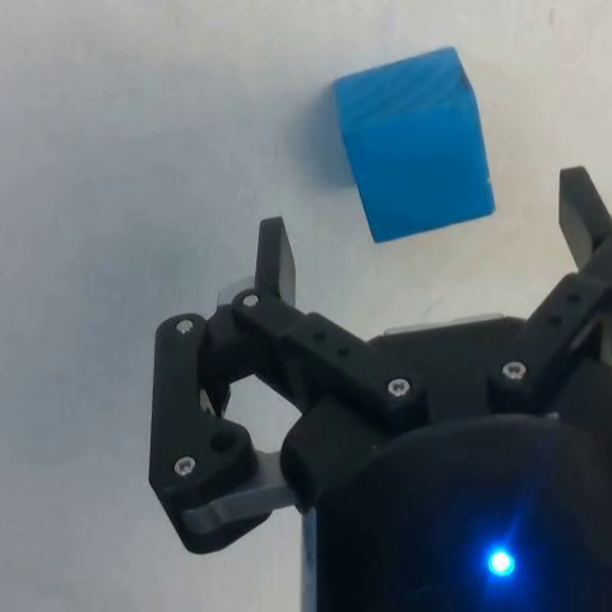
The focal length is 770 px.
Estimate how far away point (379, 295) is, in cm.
38.4
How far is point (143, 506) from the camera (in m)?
0.481
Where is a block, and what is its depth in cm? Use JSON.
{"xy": [409, 124], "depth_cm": 26.9}
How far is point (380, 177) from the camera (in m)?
0.282
